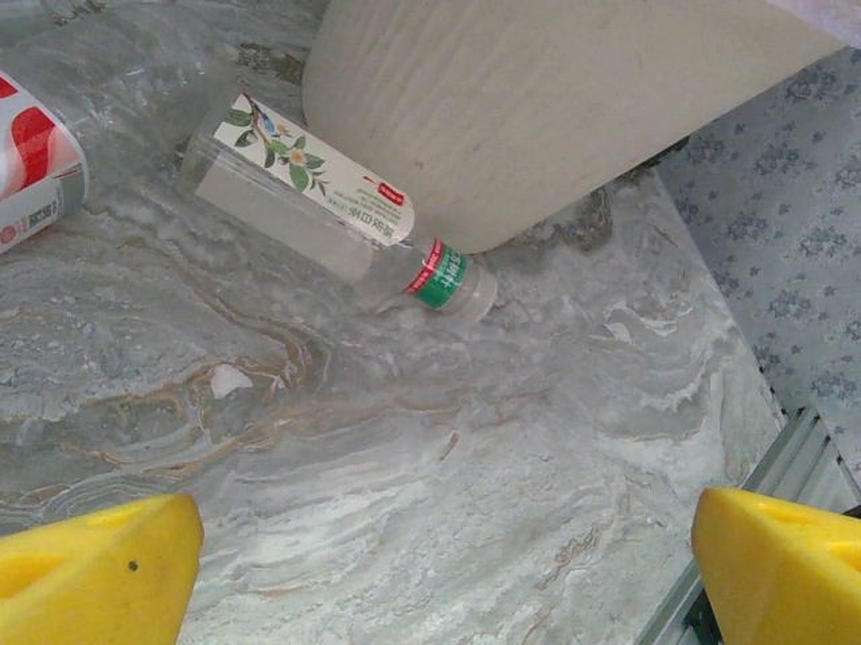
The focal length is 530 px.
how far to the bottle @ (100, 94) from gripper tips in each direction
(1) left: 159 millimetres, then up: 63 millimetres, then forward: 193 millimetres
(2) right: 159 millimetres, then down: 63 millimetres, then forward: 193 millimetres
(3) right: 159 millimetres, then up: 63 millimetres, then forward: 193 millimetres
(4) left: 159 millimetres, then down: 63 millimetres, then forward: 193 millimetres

(1)

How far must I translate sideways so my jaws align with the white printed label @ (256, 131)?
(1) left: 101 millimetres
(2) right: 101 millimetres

(1)

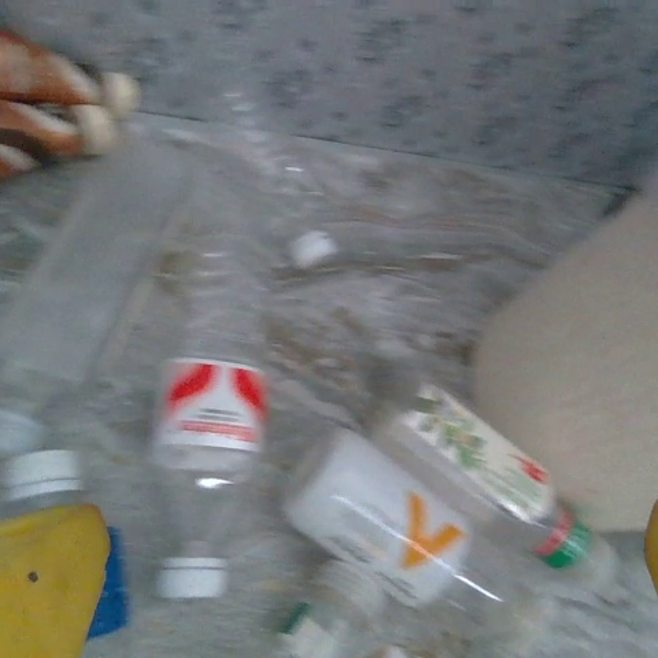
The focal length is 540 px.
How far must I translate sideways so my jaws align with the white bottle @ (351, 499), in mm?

left: 11 millimetres

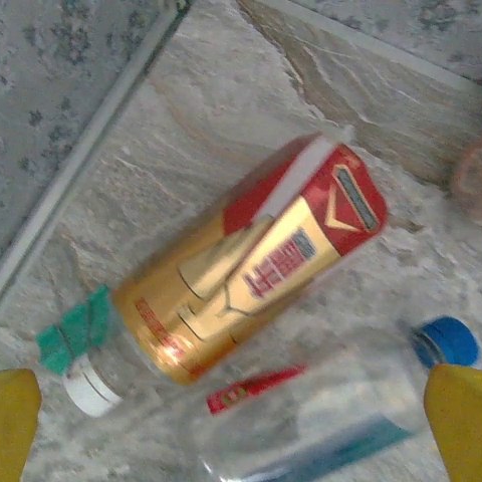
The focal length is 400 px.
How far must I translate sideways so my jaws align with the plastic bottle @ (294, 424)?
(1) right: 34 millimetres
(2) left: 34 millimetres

(1)

